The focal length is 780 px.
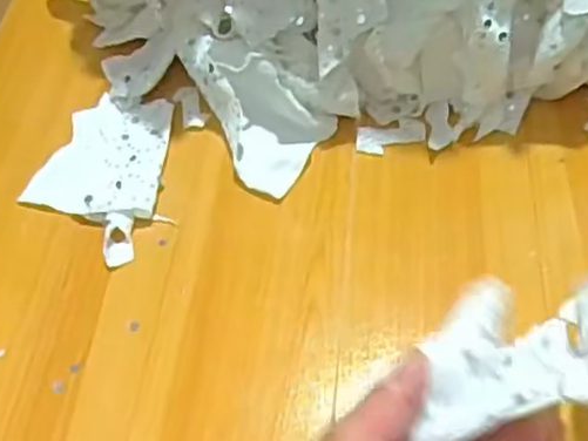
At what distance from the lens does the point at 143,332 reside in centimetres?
43.5

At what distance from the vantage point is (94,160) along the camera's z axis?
51.1 centimetres

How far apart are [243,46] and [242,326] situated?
183mm

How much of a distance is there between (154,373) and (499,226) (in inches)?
8.48

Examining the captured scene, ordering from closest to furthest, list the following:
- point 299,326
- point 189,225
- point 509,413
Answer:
point 509,413, point 299,326, point 189,225

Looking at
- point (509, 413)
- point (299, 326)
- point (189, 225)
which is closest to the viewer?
point (509, 413)

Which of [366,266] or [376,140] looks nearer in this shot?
[366,266]

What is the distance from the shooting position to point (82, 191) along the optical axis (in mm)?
493

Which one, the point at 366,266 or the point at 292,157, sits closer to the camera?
the point at 366,266

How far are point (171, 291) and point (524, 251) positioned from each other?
20.5 cm

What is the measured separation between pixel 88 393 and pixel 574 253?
0.922 ft

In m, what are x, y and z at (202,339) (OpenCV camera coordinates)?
(-0.050, 0.066, 0.430)

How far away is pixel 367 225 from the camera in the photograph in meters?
0.468

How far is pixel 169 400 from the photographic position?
411 millimetres

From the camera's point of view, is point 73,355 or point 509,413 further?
point 73,355

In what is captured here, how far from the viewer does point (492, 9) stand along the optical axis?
460mm

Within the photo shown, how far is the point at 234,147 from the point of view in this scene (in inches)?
19.97

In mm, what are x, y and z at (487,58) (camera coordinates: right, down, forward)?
(118, -99, 472)

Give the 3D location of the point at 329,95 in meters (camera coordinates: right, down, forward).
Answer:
(0.022, -0.080, 0.497)

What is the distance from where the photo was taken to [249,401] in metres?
0.407

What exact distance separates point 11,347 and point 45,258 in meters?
0.060

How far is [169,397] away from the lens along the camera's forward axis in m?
0.412

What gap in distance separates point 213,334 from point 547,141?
244mm
